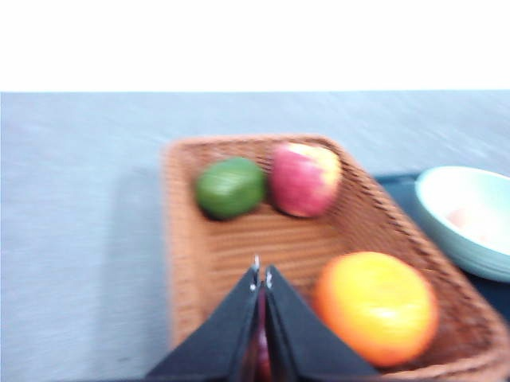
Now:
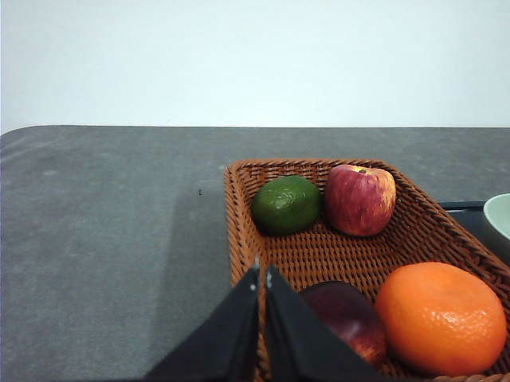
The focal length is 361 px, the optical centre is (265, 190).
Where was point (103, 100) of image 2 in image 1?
[26, 61]
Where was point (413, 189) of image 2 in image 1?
[356, 169]
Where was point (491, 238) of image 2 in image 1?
[425, 218]
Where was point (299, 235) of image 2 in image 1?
[244, 218]
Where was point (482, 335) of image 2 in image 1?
[410, 329]
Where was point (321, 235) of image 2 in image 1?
[266, 217]
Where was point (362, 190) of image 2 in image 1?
[307, 173]
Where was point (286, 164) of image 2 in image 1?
[229, 142]
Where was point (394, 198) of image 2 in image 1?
[337, 178]
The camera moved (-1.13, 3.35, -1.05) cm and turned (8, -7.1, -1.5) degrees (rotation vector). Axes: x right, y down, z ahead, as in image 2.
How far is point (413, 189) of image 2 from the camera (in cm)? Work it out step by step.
In image 1: (356, 169)
Lens distortion: small
Corrected for the turn = (356, 169) rotated by (-8, 7.1, 1.5) degrees = (406, 223)
Shift in y = 223 - 189 = 34 px
Pixels from centre = 223 - 190 = 33 px
Depth = (focal length × move down - pixels from centre × move ahead) / shift = (361 × 3.35 - 33 × (-1.05)) / 34 = (1209.35 - (-34.65)) / 34 = 1244 / 34 = 36.6 cm
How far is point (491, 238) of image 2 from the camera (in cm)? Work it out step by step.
In image 1: (425, 218)
Lens distortion: small
Corrected for the turn = (425, 218) rotated by (-8, 7.1, 1.5) degrees = (485, 279)
Shift in y = 279 - 238 = 41 px
Pixels from centre = 279 - 190 = 89 px
Depth = (focal length × move down - pixels from centre × move ahead) / shift = (361 × 3.35 - 89 × (-1.05)) / 41 = (1209.35 - (-93.45)) / 41 = 1302.8 / 41 = 31.8 cm
